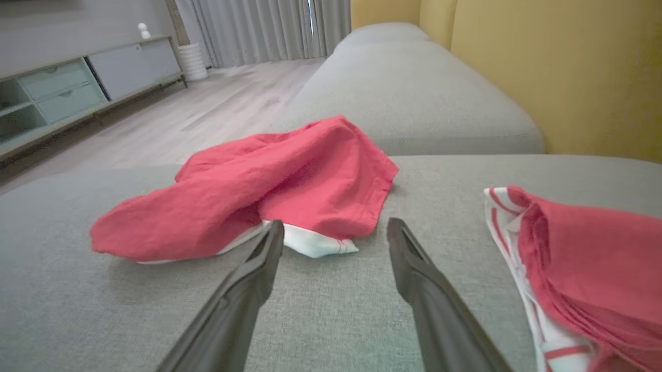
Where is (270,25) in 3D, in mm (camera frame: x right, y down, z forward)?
(-751, -2232, 3085)

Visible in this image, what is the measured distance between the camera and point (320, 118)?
517 mm

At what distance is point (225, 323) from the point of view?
0.06m

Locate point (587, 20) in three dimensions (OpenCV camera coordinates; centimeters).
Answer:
(41.1, -29.9, 37.7)

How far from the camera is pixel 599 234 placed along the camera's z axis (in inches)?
5.45

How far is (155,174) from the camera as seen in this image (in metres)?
0.37

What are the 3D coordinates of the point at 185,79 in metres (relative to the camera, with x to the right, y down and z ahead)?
(-1.607, -1.412, 2.773)

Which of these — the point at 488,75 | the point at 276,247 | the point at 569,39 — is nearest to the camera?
the point at 276,247

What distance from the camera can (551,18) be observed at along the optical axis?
0.47 meters

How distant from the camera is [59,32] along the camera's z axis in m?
1.76

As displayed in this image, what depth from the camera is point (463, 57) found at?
1.02 metres

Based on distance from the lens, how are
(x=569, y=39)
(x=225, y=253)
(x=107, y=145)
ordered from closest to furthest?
(x=225, y=253)
(x=569, y=39)
(x=107, y=145)

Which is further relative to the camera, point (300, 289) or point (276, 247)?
point (300, 289)

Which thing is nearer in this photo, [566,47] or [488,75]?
[566,47]

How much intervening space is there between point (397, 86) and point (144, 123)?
6.593 ft

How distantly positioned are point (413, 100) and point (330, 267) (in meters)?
0.46

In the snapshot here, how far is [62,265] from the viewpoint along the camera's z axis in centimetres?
22.2

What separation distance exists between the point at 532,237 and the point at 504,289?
0.124 feet

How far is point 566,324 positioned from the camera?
12.5 centimetres

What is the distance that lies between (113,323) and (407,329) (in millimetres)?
198

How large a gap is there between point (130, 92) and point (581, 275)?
108.51 inches

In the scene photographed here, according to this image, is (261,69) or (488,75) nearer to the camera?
(488,75)

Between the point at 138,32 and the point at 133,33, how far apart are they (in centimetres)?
6.0
